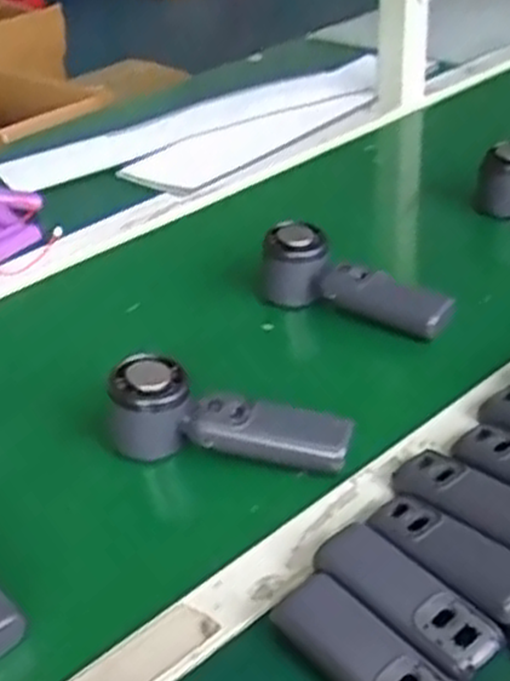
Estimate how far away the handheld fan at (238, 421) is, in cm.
59.3
